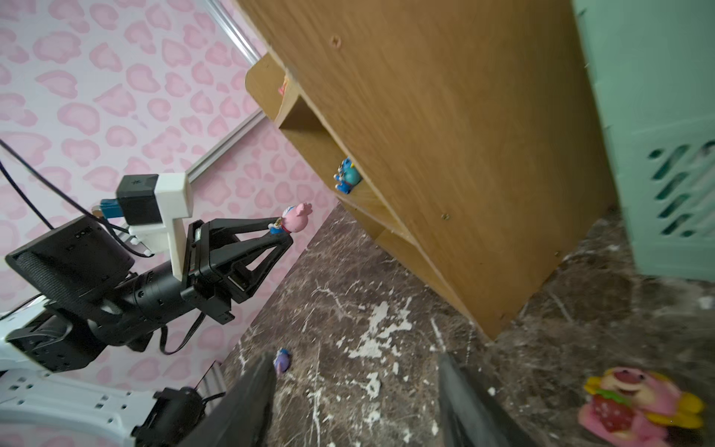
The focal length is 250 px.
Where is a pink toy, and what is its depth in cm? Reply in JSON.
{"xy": [291, 222], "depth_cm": 27.0}
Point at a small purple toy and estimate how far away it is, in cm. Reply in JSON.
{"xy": [281, 364], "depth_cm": 49.3}
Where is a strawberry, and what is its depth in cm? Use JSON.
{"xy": [614, 413], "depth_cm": 17.1}
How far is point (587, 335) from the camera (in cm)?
24.3
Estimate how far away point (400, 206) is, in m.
0.207
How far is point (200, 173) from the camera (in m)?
0.712
